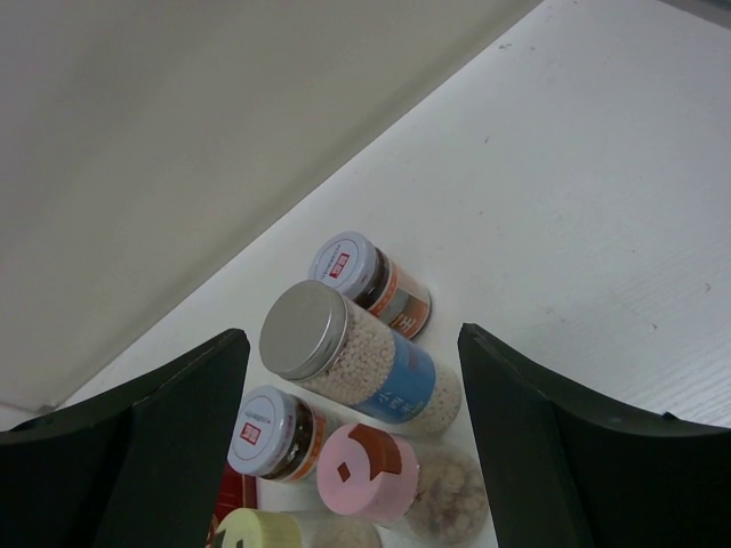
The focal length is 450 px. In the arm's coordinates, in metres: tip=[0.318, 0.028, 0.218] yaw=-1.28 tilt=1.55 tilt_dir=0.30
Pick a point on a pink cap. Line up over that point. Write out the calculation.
Pink cap: at (367, 465)
Where the gripper would land: (564, 469)
Error right in the image: about -0.067 m
Error up in the image: about -0.008 m
Image right, in the arm's axes = (cos(yaw), sin(yaw)) = (cos(-1.28), sin(-1.28)) = (0.287, -0.958)
Image up, in the arm's axes = (-sin(yaw), cos(yaw)) = (0.958, 0.287)
Move = error right * image right + error up * image up = -0.067 * (0.287, -0.958) + (-0.008) * (0.958, 0.287) = (-0.027, 0.062) m
Target = tip + move = (0.318, 0.028) + (-0.027, 0.062) = (0.291, 0.090) m
Distance to move = sqrt((-0.027)^2 + 0.062^2) = 0.068 m
Lined up already (within 0.02 m)? 0.068 >= 0.02, so no
